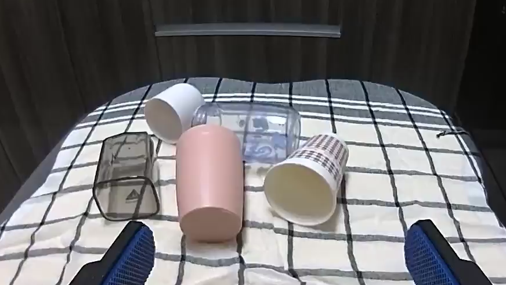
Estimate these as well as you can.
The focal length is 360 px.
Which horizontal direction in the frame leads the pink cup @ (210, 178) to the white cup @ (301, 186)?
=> Right.
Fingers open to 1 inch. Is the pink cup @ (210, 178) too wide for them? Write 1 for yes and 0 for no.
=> 1
